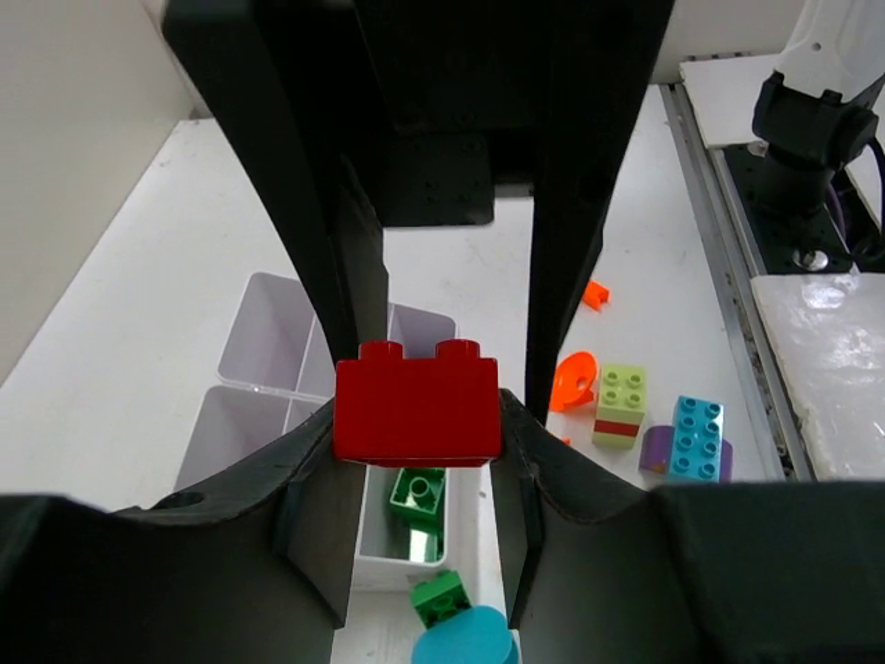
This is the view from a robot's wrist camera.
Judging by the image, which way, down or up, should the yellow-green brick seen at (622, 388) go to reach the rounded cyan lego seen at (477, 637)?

down

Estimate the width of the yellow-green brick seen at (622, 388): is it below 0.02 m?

Nope.

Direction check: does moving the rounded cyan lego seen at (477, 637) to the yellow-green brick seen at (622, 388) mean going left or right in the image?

right

